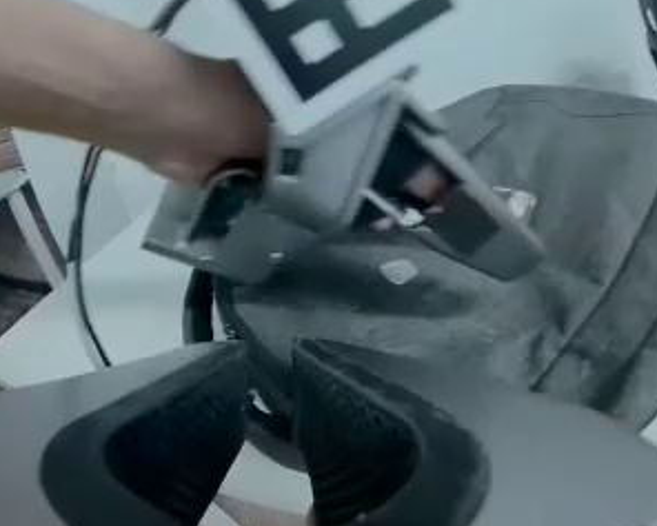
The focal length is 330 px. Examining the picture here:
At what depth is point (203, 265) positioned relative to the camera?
143 mm

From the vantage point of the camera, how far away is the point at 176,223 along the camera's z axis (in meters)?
0.14

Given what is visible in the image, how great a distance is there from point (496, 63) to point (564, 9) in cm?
21.2

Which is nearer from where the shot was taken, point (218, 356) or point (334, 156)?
point (218, 356)

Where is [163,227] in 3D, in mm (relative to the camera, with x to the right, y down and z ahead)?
(-72, -13, 137)

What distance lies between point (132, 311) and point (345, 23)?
304 mm

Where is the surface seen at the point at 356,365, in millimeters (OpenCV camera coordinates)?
(6, 23, 76)

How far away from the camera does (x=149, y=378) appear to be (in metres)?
0.06

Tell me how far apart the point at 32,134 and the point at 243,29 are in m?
1.09

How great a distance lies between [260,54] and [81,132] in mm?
77

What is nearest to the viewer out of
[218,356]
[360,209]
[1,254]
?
[218,356]

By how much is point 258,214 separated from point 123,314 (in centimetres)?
23.3

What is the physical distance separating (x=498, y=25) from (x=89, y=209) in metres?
1.19

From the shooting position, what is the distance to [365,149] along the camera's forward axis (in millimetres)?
109

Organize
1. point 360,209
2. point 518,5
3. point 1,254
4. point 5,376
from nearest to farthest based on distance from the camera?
point 360,209 < point 5,376 < point 518,5 < point 1,254

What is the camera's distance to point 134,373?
2.54 inches

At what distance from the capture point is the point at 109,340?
0.854ft

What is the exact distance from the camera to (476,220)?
137mm

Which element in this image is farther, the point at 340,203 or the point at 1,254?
the point at 1,254

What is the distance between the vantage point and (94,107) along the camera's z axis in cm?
9.8

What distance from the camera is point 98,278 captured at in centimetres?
33.6

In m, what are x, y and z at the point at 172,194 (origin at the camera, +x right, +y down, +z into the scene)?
(-0.071, -0.029, 0.139)

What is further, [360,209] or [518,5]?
[518,5]
